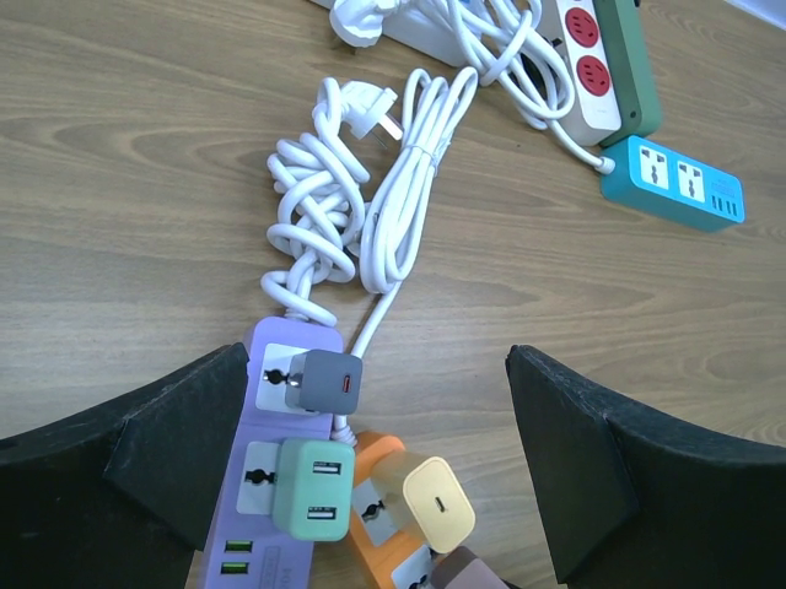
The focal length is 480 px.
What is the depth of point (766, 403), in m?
0.474
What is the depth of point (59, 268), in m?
0.241
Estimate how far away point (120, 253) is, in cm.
25.4
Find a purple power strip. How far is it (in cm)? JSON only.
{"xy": [279, 558], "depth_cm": 23.5}
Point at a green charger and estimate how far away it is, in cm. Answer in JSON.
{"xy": [315, 473], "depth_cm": 20.3}
